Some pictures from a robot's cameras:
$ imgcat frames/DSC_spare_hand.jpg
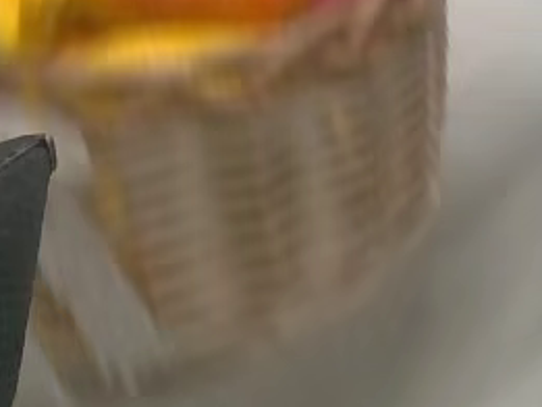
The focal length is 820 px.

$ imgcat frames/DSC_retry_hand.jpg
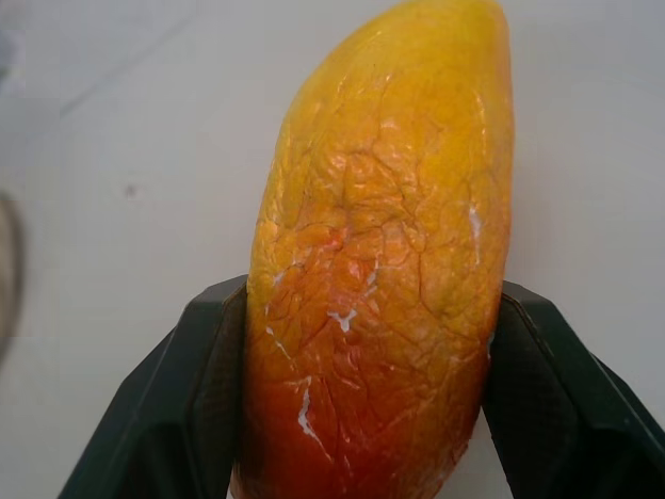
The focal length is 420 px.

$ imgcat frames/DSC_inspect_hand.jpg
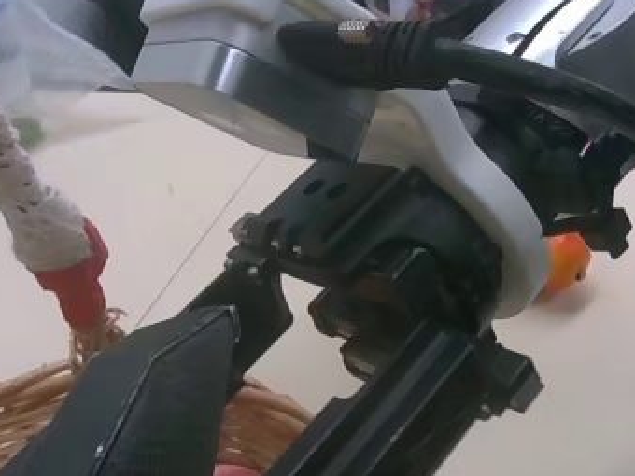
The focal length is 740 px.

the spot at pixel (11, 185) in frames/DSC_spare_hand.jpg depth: 0.09 metres
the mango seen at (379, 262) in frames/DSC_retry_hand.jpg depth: 0.07 metres
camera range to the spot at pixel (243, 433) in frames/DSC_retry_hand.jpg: 0.07 metres
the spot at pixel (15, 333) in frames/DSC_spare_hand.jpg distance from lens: 0.09 metres
